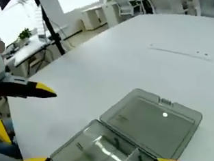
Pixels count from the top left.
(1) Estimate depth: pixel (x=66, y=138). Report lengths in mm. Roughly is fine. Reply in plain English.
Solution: It's 300 mm away.
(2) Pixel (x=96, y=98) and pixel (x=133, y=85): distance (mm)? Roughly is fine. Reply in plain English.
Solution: Best guess: 105 mm.
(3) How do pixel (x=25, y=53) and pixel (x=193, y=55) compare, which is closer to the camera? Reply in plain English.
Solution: Pixel (x=193, y=55), it seems.
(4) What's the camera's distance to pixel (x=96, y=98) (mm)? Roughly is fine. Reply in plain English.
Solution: It's about 387 mm away.
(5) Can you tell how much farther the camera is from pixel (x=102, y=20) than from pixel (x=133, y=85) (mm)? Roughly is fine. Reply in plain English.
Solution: Pixel (x=102, y=20) is farther by 4351 mm.
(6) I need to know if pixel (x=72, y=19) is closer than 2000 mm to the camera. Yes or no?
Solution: No
